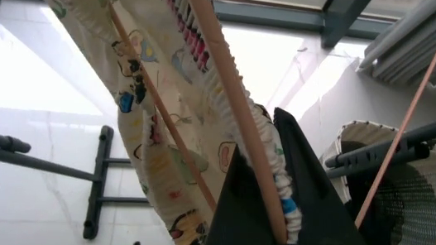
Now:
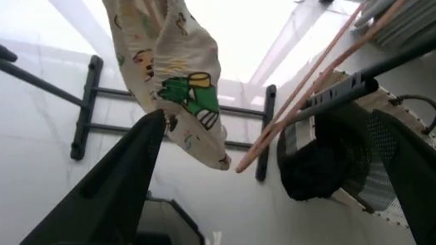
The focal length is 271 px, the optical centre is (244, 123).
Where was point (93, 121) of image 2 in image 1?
[105, 194]
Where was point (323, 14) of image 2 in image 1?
[326, 58]
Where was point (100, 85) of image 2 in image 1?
[111, 156]
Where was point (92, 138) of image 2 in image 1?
[105, 213]
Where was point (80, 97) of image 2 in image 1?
[92, 171]
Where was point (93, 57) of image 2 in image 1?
[104, 128]
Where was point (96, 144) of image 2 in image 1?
[109, 219]
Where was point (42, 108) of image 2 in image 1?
[52, 186]
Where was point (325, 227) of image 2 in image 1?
out of view
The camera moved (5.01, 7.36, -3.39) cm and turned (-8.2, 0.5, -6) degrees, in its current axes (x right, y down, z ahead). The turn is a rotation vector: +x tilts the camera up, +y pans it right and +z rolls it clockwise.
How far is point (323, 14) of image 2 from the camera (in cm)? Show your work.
In image 1: (326, 58)
Lens distortion: small
Without the rotation = (326, 58) rotated by (8.2, -0.5, 6) degrees = (336, 25)
Disparity in x = 336 - 323 = 13 px
Pixels from centre = 336 - 244 = 92 px
Depth = (focal length * move right - pixels from centre * move ahead) / disparity = (271 * 5.01 - 92 * (-3.39)) / 13 = (1357.71 - (-311.88)) / 13 = 1669.59 / 13 = 128.4 cm
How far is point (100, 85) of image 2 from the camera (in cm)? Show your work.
In image 1: (111, 156)
Lens distortion: small
Without the rotation = (111, 156) rotated by (8.2, -0.5, 6) degrees = (108, 103)
Disparity in y = 103 - 85 = 18 px
Pixels from centre = 103 - 123 = -20 px
Depth = (focal length * move down - pixels from centre * move ahead) / disparity = (271 * 7.36 - (-20) * (-3.39)) / 18 = (1994.56 - 67.8) / 18 = 1926.76 / 18 = 107.0 cm
